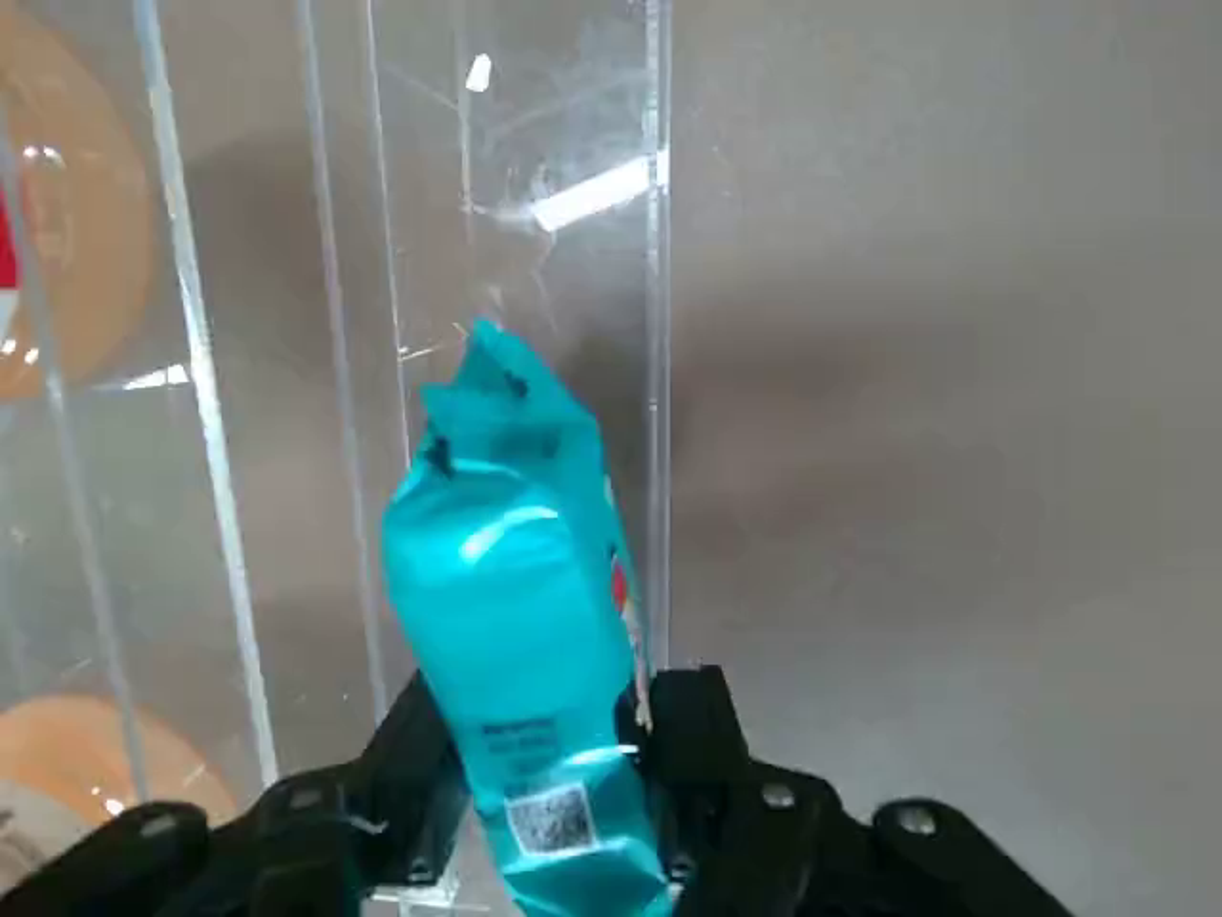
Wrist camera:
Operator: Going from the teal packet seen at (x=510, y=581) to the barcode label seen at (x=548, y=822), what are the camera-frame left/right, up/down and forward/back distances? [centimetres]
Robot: right 0.4, then down 3.9, then forward 1.4
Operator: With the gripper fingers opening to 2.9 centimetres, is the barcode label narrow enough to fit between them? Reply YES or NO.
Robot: YES.
